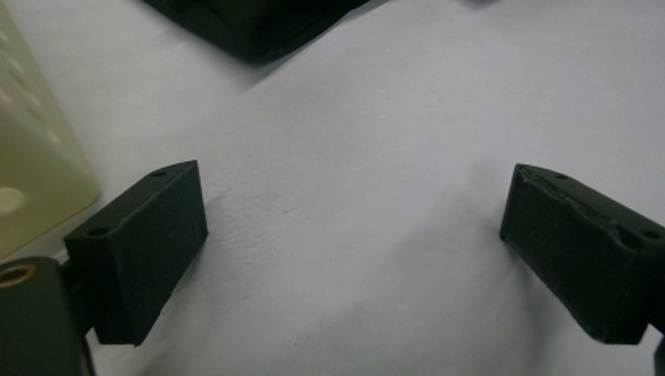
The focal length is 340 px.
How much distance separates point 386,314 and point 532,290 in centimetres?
4.1

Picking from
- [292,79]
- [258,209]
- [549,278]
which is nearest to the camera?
[549,278]

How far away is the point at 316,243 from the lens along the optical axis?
0.320 ft

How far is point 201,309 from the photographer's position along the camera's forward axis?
3.52 inches

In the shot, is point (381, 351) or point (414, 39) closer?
point (381, 351)

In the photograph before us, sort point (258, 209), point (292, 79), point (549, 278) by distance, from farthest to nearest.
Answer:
1. point (292, 79)
2. point (258, 209)
3. point (549, 278)

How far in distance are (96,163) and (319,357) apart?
0.296 ft

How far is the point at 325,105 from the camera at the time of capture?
0.119m

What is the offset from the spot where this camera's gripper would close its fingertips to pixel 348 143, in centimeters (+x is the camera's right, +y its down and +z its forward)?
(-0.5, -1.7, 0.1)

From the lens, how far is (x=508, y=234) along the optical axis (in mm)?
93

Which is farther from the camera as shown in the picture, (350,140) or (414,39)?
(414,39)

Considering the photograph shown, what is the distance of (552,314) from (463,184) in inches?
1.69

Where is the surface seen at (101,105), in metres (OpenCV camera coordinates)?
(-0.080, -0.029, 0.116)

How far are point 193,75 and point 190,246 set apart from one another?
0.069m

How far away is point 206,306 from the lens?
0.294 feet

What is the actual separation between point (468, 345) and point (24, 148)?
115 millimetres

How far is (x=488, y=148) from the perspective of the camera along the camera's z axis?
4.46 inches

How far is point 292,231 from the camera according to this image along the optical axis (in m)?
0.099

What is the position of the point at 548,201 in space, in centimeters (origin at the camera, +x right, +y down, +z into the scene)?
(4.7, 0.3, 7.5)

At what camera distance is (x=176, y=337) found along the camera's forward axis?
0.086 meters

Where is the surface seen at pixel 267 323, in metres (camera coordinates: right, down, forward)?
(-0.017, 0.035, 0.088)

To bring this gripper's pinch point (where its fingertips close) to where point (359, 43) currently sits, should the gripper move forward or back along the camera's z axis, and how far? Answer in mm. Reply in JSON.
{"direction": "forward", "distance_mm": 21}

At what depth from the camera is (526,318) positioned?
0.090 metres

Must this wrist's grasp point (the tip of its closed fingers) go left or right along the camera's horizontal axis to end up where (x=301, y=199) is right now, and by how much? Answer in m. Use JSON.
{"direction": "left", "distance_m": 0.019}

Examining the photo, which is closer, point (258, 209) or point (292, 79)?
point (258, 209)

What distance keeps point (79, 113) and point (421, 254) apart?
0.121m

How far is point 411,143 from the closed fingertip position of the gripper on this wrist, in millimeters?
24
